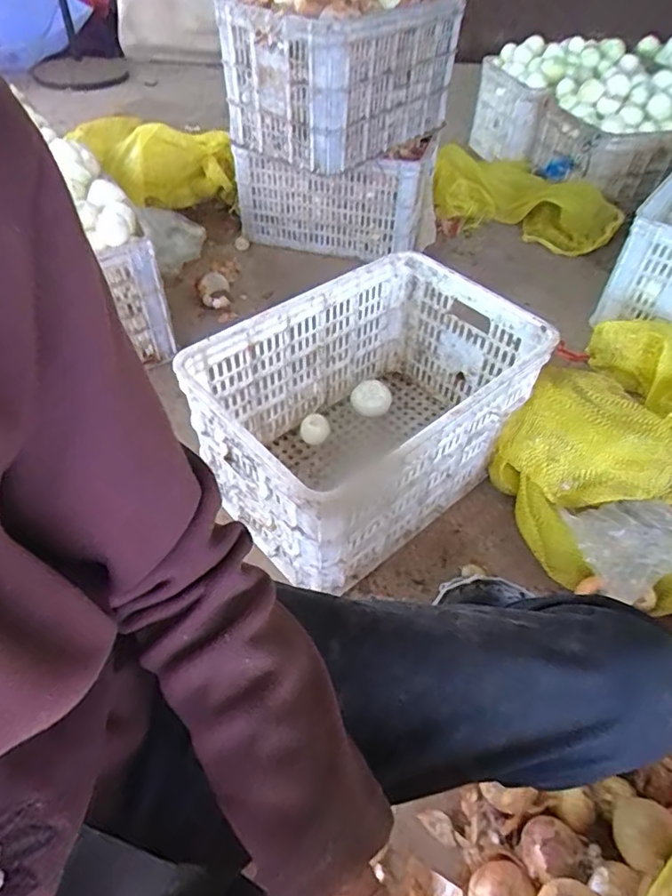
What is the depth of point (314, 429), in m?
1.018
